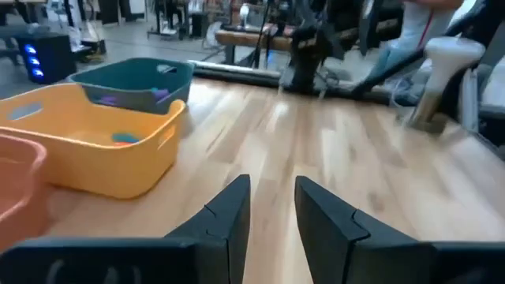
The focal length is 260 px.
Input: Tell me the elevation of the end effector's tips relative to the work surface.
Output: Approx. 14.3 cm.
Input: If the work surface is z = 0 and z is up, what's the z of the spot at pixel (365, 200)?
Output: Approx. 0.0 cm.
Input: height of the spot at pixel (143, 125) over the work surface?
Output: Approx. 3.4 cm.
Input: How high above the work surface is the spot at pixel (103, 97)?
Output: Approx. 6.5 cm.
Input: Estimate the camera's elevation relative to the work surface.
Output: Approx. 21.3 cm.
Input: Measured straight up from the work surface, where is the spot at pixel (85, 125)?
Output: Approx. 2.0 cm.
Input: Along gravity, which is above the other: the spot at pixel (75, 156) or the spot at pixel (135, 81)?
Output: The spot at pixel (75, 156).
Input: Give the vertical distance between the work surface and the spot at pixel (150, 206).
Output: Approx. 0.0 cm.
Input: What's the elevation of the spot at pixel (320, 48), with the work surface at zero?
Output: Approx. 14.1 cm.
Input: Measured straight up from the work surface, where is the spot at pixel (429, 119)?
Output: Approx. 2.0 cm.
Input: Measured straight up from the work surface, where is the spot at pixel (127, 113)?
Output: Approx. 4.8 cm.
